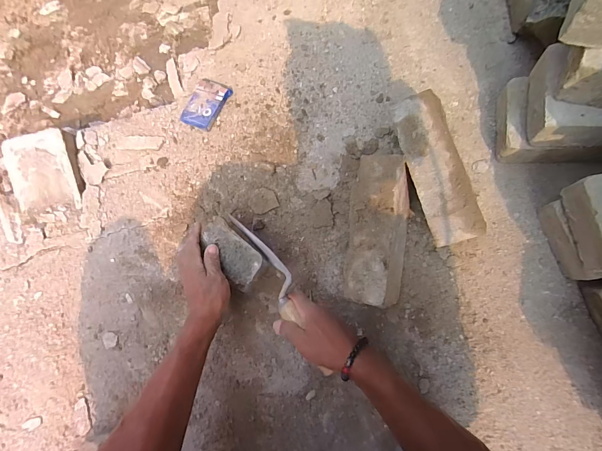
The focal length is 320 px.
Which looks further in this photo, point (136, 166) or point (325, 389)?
point (136, 166)

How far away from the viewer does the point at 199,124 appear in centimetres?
59.1

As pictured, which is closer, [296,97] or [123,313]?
[123,313]

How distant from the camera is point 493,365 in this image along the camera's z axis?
470mm

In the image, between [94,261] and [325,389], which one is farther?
[94,261]

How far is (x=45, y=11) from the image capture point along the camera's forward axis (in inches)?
29.31

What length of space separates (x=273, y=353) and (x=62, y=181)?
47.6 cm

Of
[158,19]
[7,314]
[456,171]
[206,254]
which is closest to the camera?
[456,171]

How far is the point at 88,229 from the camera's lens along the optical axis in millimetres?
566

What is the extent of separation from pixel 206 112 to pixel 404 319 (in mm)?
502

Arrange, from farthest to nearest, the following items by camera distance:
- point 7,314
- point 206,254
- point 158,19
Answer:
point 158,19, point 7,314, point 206,254

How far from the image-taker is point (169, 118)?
60.9 centimetres

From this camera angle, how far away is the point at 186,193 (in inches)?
22.87

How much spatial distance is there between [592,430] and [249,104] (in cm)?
71.9

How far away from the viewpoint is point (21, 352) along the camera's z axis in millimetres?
517

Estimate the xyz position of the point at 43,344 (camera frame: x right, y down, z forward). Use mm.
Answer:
(-414, 192, 518)

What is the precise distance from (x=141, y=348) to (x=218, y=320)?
0.196 m

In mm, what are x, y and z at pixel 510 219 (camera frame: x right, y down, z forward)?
(312, -9, 479)

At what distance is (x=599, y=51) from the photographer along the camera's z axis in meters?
0.309

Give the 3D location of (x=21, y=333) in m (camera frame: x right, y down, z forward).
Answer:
(-0.455, 0.176, 0.524)

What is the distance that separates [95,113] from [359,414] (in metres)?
0.779

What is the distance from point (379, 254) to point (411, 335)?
167 millimetres

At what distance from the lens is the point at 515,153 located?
46.2 centimetres
